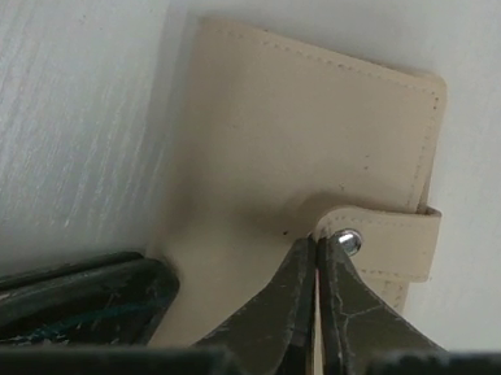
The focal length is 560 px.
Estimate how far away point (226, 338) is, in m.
0.082
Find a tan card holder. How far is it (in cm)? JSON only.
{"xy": [306, 134], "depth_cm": 15.3}
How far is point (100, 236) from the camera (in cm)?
15.0
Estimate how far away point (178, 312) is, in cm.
15.1
